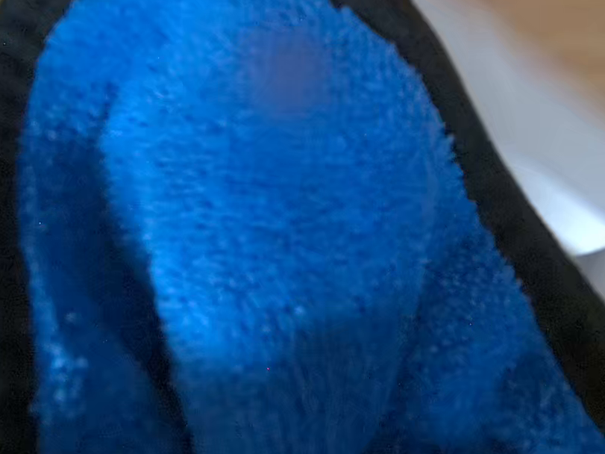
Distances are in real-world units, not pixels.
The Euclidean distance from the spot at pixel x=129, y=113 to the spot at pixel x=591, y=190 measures 0.107 metres.
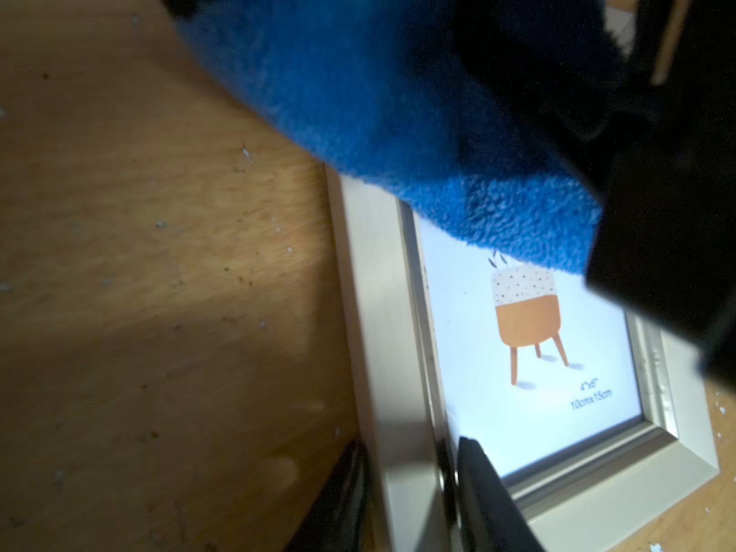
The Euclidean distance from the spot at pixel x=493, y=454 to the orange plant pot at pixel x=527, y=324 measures 0.047 metres.
